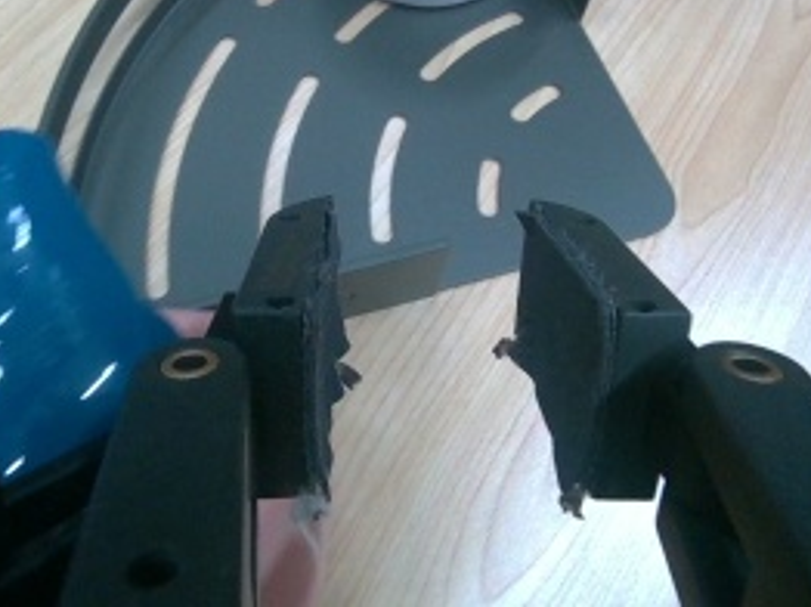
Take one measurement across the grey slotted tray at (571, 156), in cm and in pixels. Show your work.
True span ~ 21.4 cm
Opposite edges: (82, 149), (581, 13)
Span in pixels = sqrt((581 - 82)**2 + (149 - 13)**2) = 517 px
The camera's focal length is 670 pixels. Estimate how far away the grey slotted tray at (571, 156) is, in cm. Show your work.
Depth = focal length * true span / span in pixels = 670 * 21.4 / 517 = 27.7 cm
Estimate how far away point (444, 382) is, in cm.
22.3
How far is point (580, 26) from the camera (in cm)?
29.0
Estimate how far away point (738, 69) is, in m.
0.28
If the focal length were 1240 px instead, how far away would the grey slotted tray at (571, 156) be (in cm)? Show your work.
Depth = focal length * true span / span in pixels = 1240 * 21.4 / 517 = 51.3 cm
